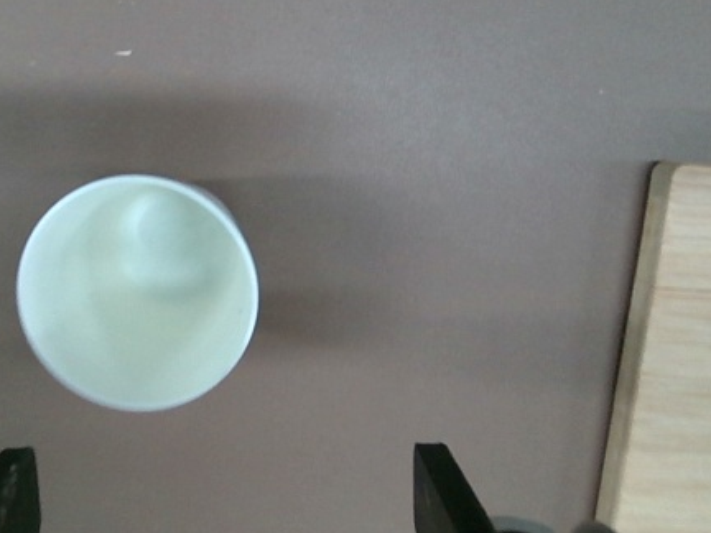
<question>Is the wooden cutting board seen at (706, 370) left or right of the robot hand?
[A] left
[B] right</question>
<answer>[B] right</answer>
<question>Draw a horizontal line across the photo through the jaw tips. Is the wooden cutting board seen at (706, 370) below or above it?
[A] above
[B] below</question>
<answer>[A] above</answer>
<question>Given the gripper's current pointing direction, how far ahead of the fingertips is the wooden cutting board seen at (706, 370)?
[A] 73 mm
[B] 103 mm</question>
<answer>[B] 103 mm</answer>
